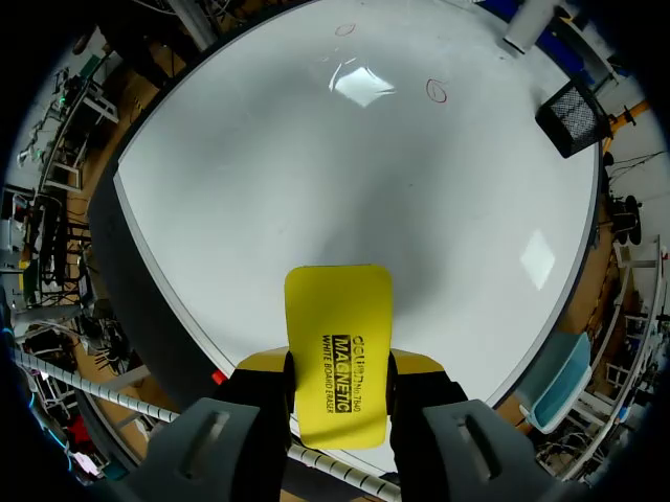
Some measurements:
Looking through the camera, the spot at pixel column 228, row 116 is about 17.8 centimetres away.
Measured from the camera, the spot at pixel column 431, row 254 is 16.2 centimetres away.
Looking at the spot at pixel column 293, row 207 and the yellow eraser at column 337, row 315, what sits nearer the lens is the yellow eraser at column 337, row 315.
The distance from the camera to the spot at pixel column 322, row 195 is 16.8 centimetres.
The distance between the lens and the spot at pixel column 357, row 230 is 16.5 centimetres.
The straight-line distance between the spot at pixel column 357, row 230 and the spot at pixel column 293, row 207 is 5.3 centimetres.
